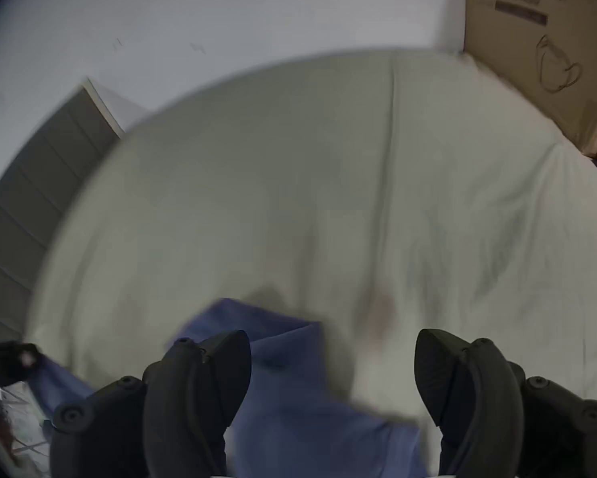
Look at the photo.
Which is farther away in this picture, the point at x=430, y=365 or the point at x=382, y=342?
point at x=382, y=342
Depth check: is the point at x=151, y=356 in front of the point at x=159, y=197 from the camera's point of view?
yes
Tell me the distance between the point at x=333, y=406 and the point at x=372, y=275. Measure in cm. Digits only.
10.2
